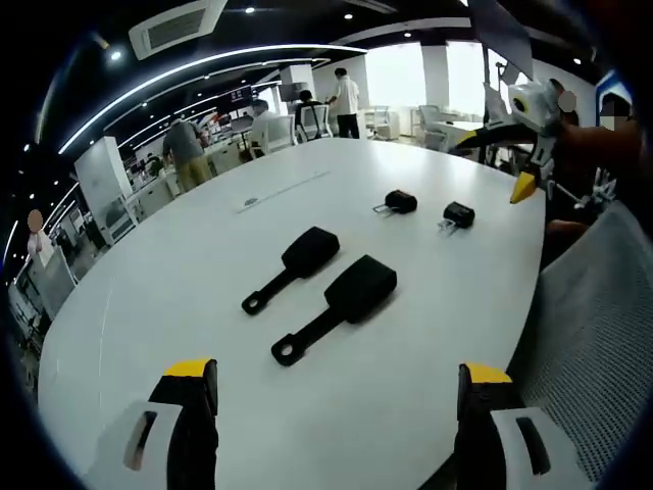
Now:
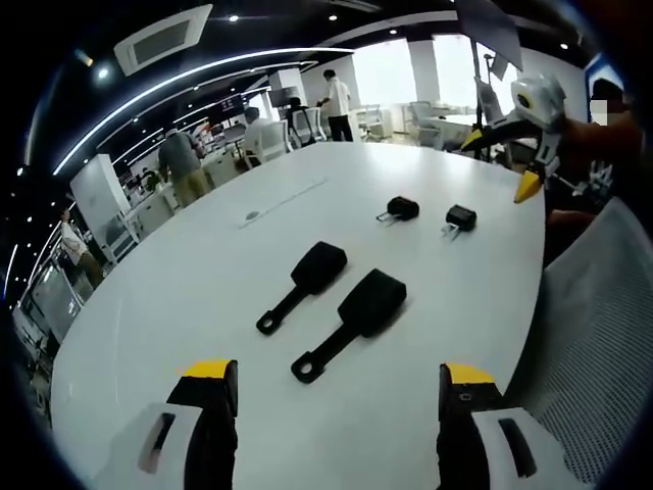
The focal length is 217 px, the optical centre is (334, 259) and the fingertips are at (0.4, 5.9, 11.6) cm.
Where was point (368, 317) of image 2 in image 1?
[356, 304]
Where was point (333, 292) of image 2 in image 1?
[321, 276]
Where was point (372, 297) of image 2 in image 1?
[360, 283]
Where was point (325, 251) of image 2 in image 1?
[318, 236]
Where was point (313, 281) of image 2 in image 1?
[303, 264]
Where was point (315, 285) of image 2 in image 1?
[305, 268]
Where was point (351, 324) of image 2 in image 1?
[337, 308]
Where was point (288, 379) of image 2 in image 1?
[267, 361]
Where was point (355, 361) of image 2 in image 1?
[339, 346]
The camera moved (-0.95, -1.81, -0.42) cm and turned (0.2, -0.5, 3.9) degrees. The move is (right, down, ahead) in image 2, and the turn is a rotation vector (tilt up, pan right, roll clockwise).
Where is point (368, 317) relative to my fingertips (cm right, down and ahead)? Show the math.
In image 1: (356, 304)
Lens distortion: too large to triangulate
Estimated depth: about 21.3 cm
Right of the camera: about 3.4 cm
Down from the camera: about 5.9 cm
From the fingertips = (right, down, depth) - fingertips = (3.4, 5.9, 21.3) - (0.4, 5.9, 11.6) = (3.0, 0.0, 9.7) cm
If I closed now, would that point be between the fingertips? no
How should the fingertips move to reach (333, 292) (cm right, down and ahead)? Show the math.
In image 1: (321, 276)
Lens distortion: small
Corrected for the turn = (321, 276) rotated by (-0.2, 0.5, -3.9) degrees = (324, 278)
Shift in y = 278 - 292 = -14 px
Pixels from centre = 278 - 259 = 19 px
Depth = (focal length * move down - pixels from centre * move ahead) / shift = (217 * (-1.81) - 19 * (-0.42)) / (-14) = (-392.77 - (-7.98)) / (-14) = -384.79 / (-14) = 27.5 cm
Right of the camera = (x - centre x) * depth / focal length = (333 - 334) * 27.5 / 217 = -0.1 cm
Down from the camera = (y - centre y) * depth / focal length = (292 - 259) * 27.5 / 217 = 4.2 cm
From the fingertips = (right, down, depth) - fingertips = (-0.1, 4.2, 27.5) - (0.4, 5.9, 11.6) = (-0.5, -1.7, 15.9) cm
If I closed now, would that point be between the fingertips? no
